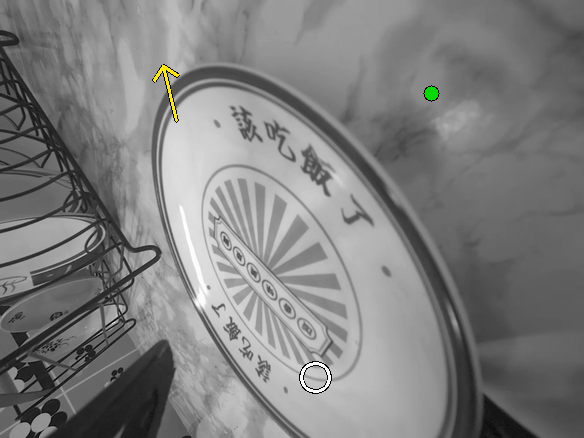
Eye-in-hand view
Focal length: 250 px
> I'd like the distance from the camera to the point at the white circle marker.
The depth is 13 cm.
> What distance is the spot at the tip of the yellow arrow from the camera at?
About 13 cm from the camera.
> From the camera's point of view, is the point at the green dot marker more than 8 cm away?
no
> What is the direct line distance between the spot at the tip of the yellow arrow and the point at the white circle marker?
It's about 17 cm.
